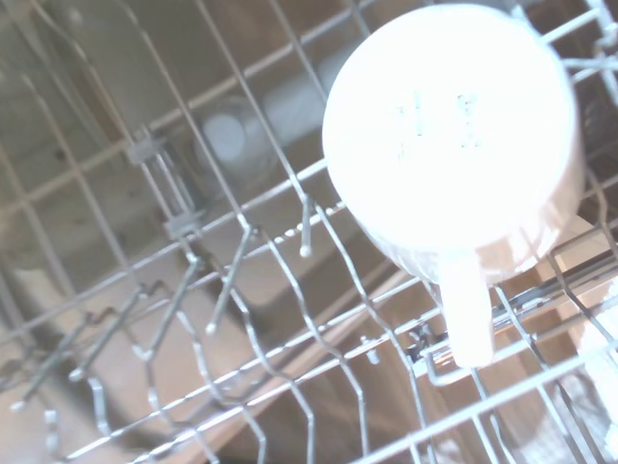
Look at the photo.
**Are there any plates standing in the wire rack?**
No, no plates are visible.

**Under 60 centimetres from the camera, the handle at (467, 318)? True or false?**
True

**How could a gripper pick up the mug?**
Grasp it gently by its handle.

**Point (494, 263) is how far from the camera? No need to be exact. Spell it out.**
Twenty-five centimetres

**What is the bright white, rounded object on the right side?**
It is a white mug turned upside down.

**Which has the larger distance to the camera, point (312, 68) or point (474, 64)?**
Point (312, 68)

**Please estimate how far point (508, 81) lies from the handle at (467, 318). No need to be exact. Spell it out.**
Nine centimetres

